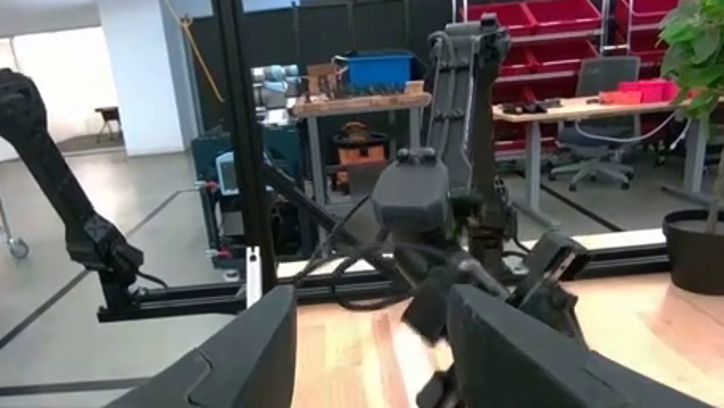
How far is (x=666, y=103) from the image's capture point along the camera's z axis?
3.222m

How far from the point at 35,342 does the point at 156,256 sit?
0.951m

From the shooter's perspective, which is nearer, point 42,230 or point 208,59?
point 42,230

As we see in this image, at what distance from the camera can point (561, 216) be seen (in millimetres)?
3487

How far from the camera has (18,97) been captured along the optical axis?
68.3 cm

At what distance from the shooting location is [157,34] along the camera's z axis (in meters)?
5.356

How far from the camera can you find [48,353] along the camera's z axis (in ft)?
7.656

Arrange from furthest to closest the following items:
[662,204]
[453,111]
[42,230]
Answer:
1. [42,230]
2. [662,204]
3. [453,111]

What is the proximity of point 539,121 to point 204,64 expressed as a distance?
3101 mm

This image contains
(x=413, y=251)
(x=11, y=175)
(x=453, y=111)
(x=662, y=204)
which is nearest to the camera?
(x=413, y=251)

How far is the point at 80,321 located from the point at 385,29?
3.365 metres

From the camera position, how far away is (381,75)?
3.253m

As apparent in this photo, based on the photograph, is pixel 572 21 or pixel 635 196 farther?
pixel 572 21

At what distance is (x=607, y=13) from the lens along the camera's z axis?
14.768 feet

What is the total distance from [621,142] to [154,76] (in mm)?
4486

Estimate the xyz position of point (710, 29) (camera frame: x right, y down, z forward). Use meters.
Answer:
(0.403, -0.202, 0.635)

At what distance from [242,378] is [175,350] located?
97.17 inches

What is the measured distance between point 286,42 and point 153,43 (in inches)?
66.92

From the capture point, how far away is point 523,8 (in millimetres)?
4379

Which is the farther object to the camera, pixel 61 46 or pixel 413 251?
pixel 61 46

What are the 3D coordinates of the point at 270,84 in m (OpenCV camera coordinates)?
(-0.489, -0.631, 2.726)

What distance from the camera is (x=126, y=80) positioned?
17.716 ft

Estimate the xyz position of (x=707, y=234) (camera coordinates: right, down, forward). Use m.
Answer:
(0.463, 0.041, 0.727)
